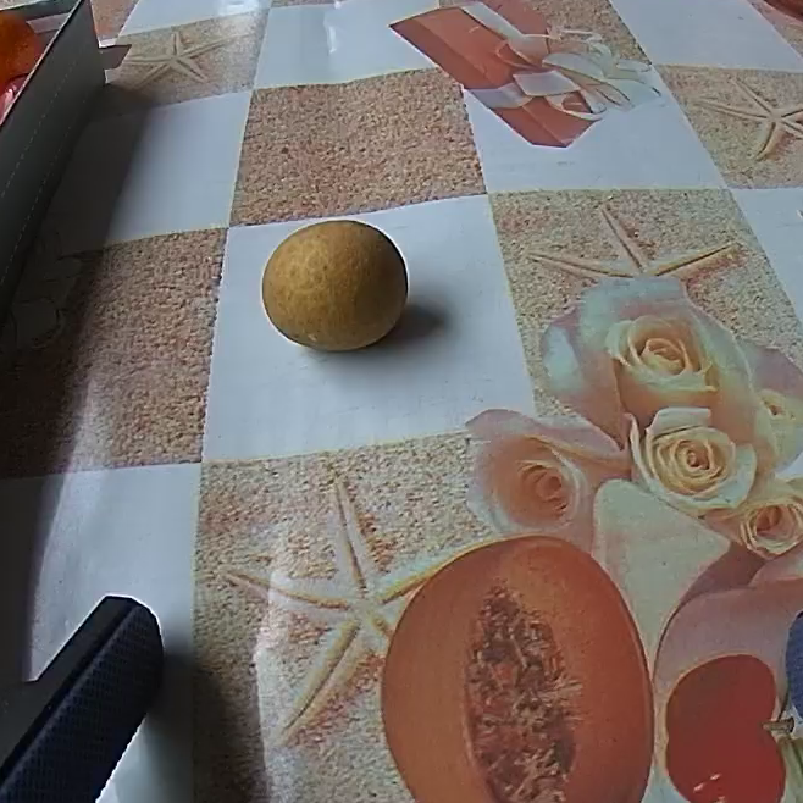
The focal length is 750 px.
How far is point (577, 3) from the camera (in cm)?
24.8
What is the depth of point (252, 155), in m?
0.19
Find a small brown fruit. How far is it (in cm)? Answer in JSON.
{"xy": [331, 286], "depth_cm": 13.3}
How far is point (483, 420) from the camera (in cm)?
13.7
